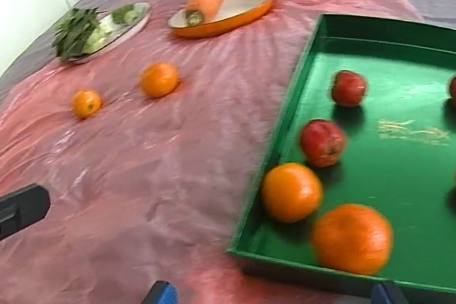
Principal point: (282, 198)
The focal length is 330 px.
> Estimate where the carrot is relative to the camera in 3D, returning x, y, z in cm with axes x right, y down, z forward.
(-10.6, -28.2, 41.9)
